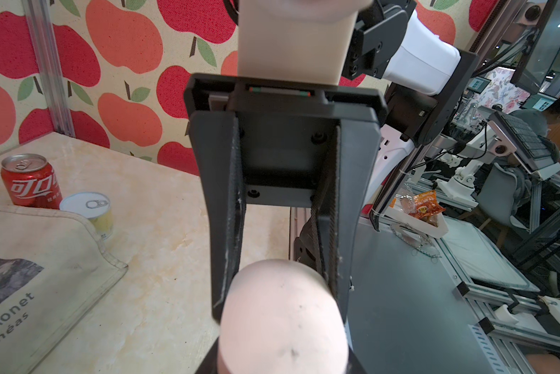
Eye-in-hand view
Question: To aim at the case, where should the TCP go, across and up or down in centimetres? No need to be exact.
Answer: 0 cm to the right / 3 cm up.

